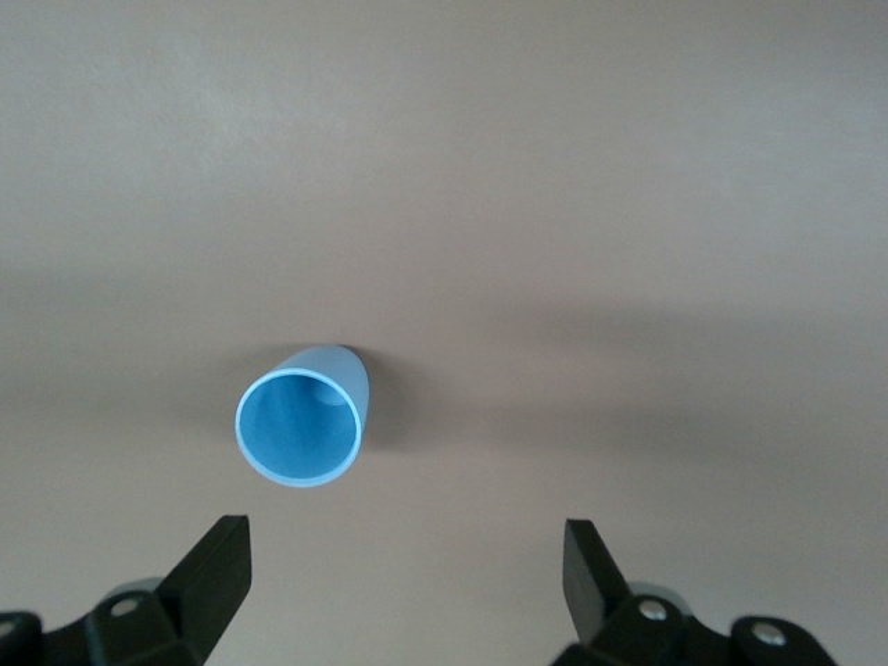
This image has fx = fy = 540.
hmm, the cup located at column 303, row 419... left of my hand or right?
left
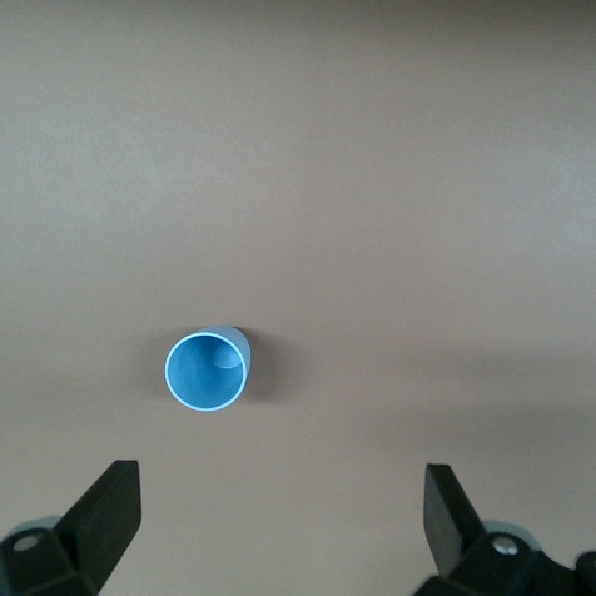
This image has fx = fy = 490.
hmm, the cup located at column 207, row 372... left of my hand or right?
left
